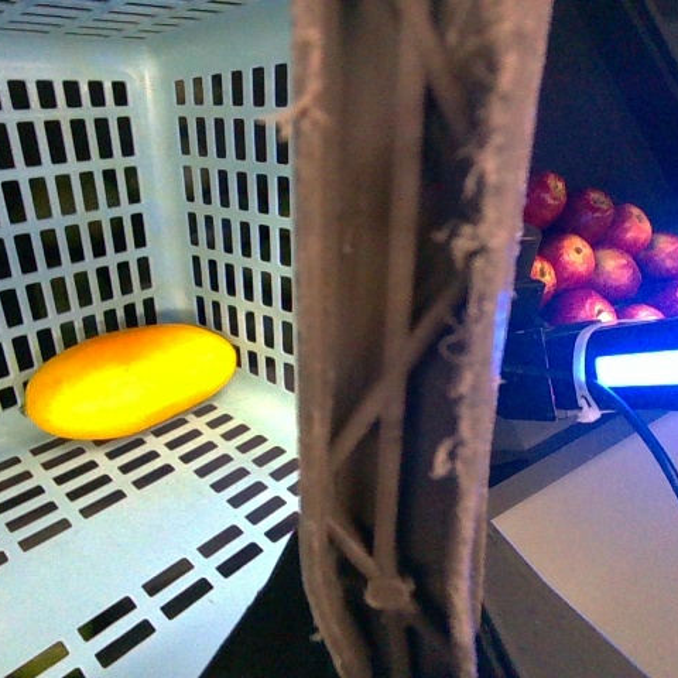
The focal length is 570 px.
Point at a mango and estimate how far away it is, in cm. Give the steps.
Location: (120, 382)
Endpoints: (26, 414), (231, 346)
Apparent span = √((231 − 26)² + (414 − 346)²) = 216 px
True span ≈ 11.7 cm
Depth = focal length × true span / apparent span = 570 × 11.7 / 216 = 30.9 cm
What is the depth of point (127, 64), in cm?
29.6
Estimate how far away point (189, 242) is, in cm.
33.7
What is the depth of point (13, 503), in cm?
27.7
